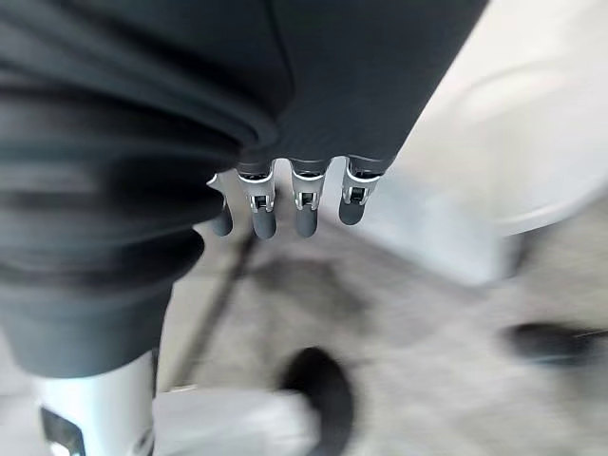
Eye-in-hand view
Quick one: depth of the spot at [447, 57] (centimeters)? Depth: 6.1 centimeters.
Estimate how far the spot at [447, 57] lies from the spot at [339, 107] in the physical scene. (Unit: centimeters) Just about 2.3 centimeters.
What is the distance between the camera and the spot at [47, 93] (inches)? Somewhere near 1.6 inches.
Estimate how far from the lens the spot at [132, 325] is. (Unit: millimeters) Estimated at 65 millimeters.
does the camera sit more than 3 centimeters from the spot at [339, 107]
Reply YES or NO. YES.
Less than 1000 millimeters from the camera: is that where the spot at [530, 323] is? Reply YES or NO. YES.
